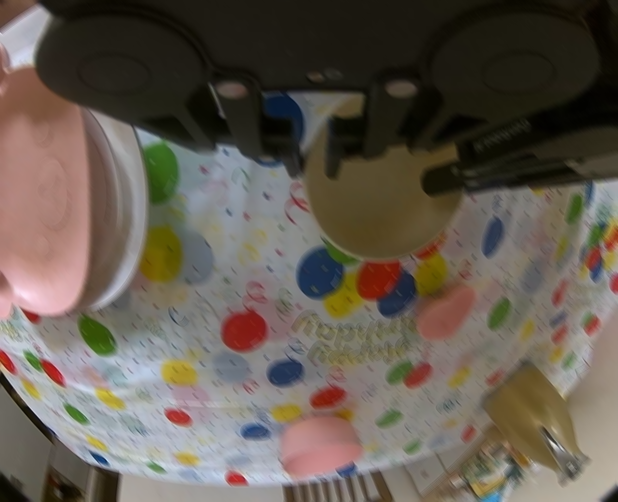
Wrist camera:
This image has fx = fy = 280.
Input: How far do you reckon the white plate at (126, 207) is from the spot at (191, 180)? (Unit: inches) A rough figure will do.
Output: ~2 inches
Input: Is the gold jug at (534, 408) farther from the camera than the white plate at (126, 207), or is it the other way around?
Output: The gold jug
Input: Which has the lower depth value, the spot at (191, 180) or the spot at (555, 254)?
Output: The spot at (191, 180)
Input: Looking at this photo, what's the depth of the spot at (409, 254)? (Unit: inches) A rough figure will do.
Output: ~7 inches
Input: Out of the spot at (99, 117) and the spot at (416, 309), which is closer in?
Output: The spot at (99, 117)
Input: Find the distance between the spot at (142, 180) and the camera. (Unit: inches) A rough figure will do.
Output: ~6 inches
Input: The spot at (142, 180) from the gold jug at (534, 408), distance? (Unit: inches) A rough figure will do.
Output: ~26 inches
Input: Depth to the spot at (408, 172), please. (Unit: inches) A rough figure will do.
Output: ~7 inches
